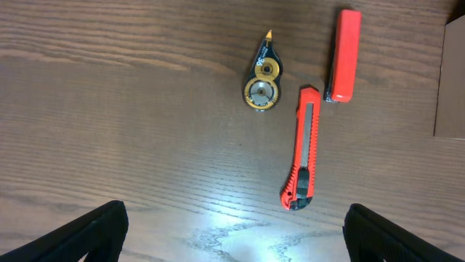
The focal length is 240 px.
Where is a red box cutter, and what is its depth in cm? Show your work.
Pixel: (298, 190)
Edge pixels: (294, 210), (316, 90)
Size in pixels = √((316 − 294)² + (210 − 90)²) = 122 px
Real size ≈ 14.6 cm
Depth = focal length × real size / size in pixels = 240 × 14.6 / 122 = 28.7 cm
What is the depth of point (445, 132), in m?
0.268
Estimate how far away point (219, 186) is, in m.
0.301
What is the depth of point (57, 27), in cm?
31.8
